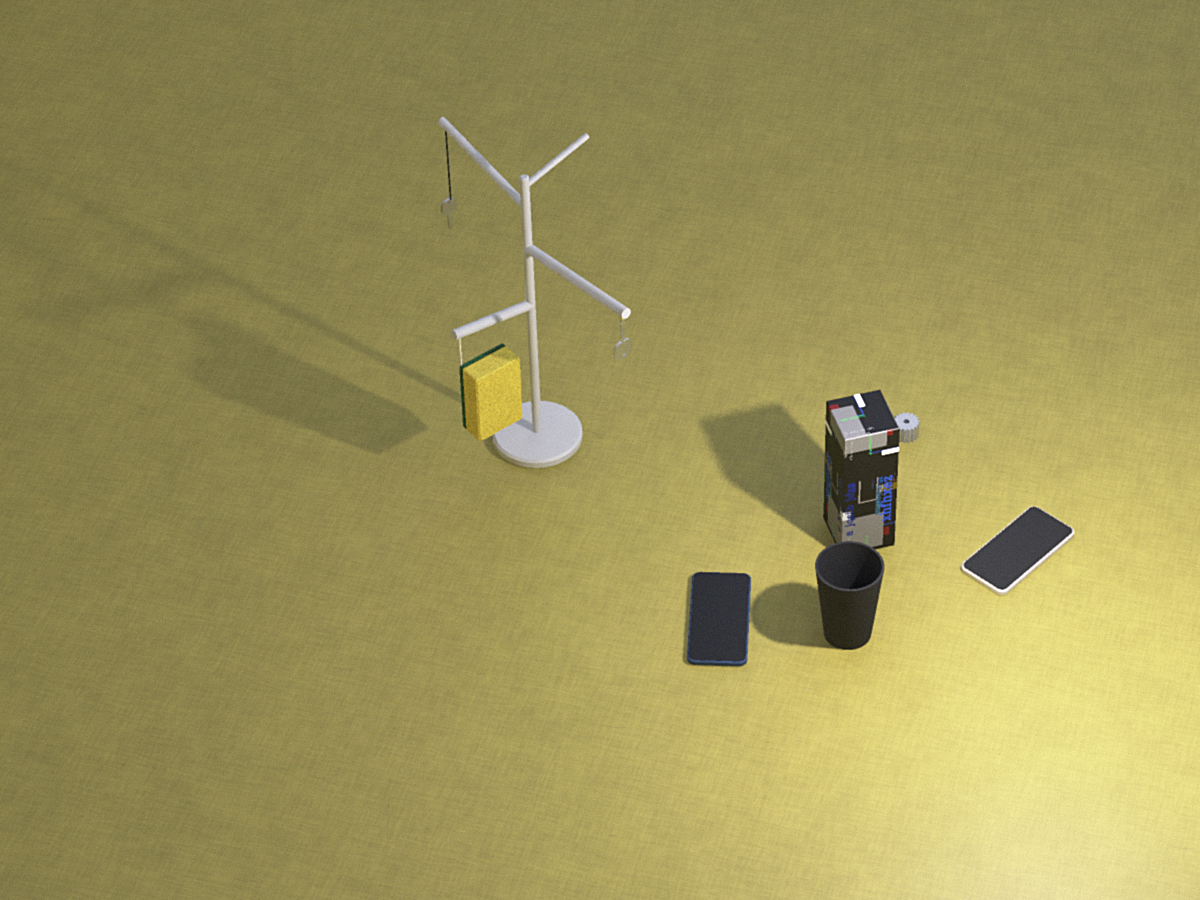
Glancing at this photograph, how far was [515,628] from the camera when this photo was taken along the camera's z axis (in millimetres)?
4269

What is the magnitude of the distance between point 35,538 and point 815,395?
38.64 inches

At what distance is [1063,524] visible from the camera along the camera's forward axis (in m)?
4.357

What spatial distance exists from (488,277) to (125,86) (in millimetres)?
658

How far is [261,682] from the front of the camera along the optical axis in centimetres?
421.8

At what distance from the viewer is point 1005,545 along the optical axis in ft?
14.220

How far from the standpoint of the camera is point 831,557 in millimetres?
4205

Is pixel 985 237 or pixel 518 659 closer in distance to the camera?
pixel 518 659

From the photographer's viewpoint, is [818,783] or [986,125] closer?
[818,783]

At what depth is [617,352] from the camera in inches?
165.47

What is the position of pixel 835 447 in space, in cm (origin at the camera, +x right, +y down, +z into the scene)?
(27.6, -0.3, 425.3)

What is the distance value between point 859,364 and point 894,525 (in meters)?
0.323

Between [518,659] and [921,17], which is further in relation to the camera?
[921,17]

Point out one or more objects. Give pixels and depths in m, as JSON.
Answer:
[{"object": "key", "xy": [623, 345], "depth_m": 4.203}, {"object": "sponge", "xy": [491, 392], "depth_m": 4.329}]

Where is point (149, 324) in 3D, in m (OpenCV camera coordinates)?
(-0.580, -0.162, 4.668)

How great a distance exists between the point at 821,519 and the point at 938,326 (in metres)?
0.379

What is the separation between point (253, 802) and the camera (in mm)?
4087

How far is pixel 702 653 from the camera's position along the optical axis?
166.21 inches
